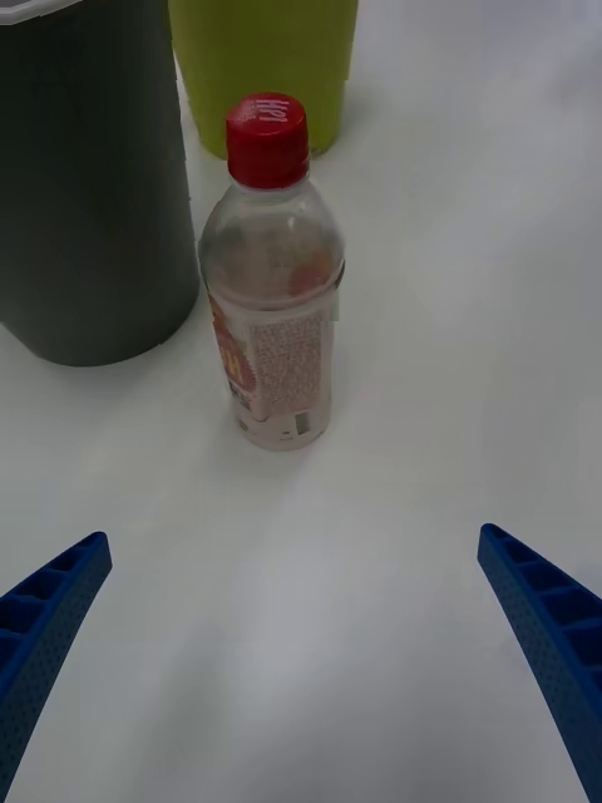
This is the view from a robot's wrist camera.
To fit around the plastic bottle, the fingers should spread 6 cm.
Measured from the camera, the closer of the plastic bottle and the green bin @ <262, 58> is the plastic bottle.
